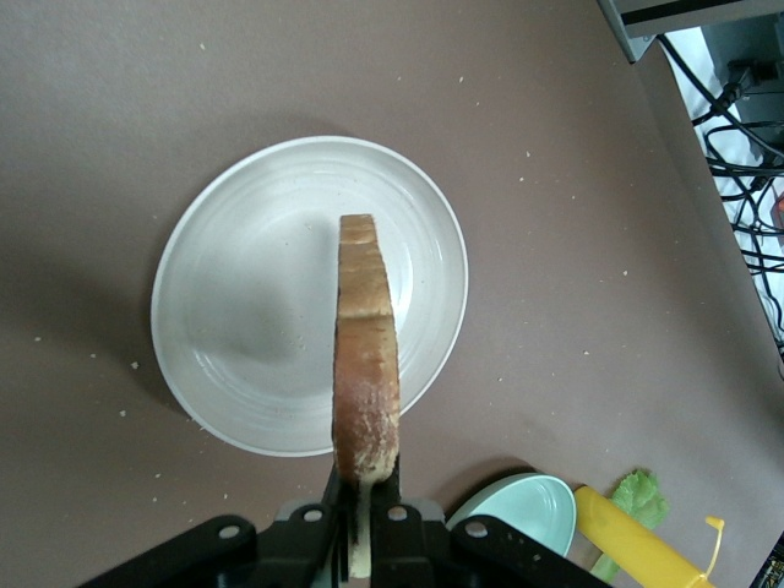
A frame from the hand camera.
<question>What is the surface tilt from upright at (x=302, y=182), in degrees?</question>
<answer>76</answer>
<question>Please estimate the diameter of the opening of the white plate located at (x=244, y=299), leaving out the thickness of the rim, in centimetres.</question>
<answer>18.7</answer>
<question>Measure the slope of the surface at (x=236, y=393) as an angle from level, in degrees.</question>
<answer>15</answer>
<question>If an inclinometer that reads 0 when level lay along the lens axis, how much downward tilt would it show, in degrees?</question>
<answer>55</answer>
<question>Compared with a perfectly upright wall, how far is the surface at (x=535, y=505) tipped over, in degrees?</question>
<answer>71</answer>
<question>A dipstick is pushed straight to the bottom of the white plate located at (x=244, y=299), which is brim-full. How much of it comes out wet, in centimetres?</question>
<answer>1.7</answer>
